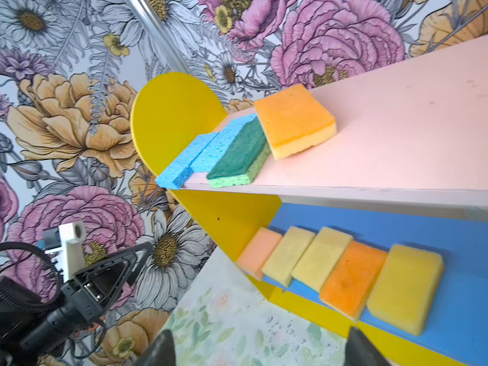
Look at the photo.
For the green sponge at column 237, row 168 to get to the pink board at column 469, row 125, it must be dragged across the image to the right.
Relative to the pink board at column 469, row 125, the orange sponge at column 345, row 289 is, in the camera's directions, 15 millimeters left, 192 millimeters down and 229 millimeters forward.
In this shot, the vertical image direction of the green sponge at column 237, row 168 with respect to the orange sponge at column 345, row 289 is up.
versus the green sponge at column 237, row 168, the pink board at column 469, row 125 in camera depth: closer
